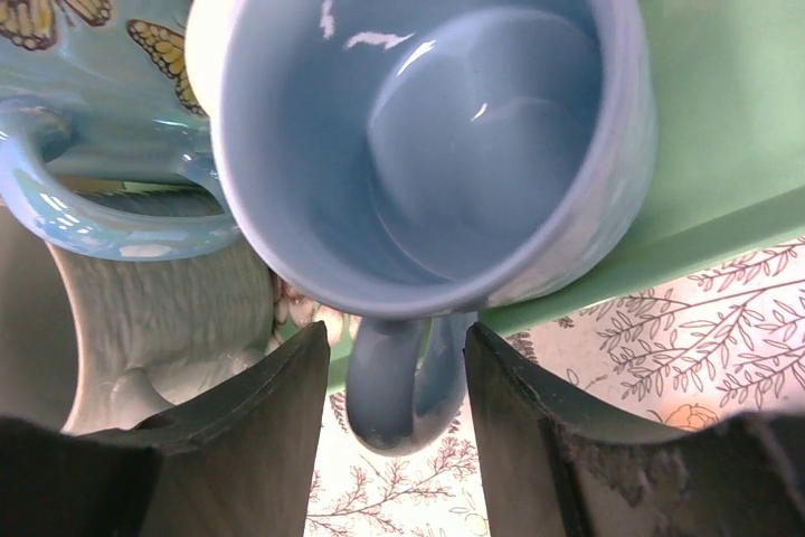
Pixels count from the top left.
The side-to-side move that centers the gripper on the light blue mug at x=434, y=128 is 1.3cm to the right.
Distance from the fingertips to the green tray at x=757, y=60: 13.2cm.
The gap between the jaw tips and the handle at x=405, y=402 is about 3.6cm.
